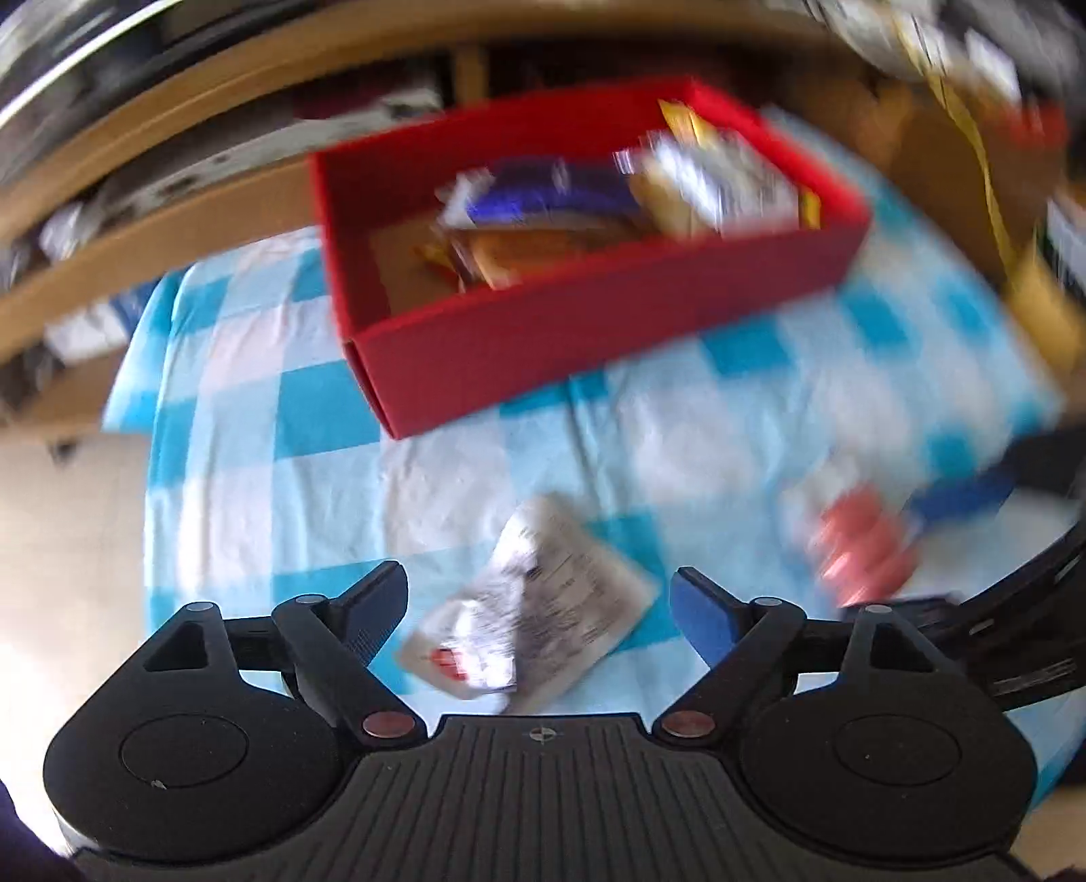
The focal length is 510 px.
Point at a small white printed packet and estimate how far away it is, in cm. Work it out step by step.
Location: (535, 610)
Edges: (476, 575), (587, 671)
Apparent span = sqrt((587 - 476)^2 + (671 - 575)^2) = 147 px
Actual span ≈ 5.6 cm
Depth = focal length * actual span / apparent span = 510 * 5.6 / 147 = 19.4 cm
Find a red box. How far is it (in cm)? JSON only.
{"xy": [516, 340], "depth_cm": 19.9}
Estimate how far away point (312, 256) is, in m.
0.294
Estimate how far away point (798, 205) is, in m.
0.219
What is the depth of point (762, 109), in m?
0.447
